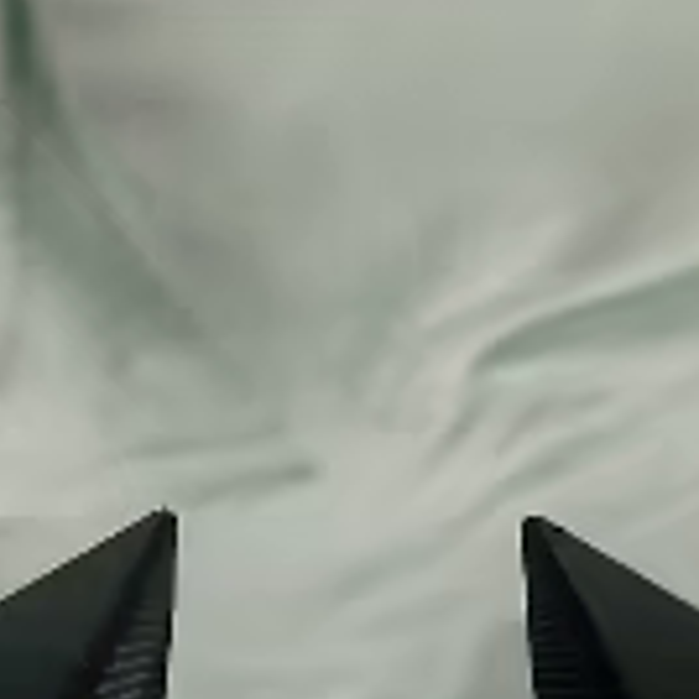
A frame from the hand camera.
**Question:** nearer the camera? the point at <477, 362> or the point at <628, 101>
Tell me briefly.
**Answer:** the point at <628, 101>

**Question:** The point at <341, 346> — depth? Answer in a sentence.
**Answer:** It's roughly 21.6 cm from the lens.

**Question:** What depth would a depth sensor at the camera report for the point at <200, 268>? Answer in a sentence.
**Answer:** It's 19.2 cm away.

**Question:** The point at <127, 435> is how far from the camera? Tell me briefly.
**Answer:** Looks like 21.2 cm.

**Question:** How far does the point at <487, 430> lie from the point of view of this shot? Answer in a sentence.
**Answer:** Its depth is about 24.8 cm.

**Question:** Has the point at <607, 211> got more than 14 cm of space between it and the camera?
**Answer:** yes

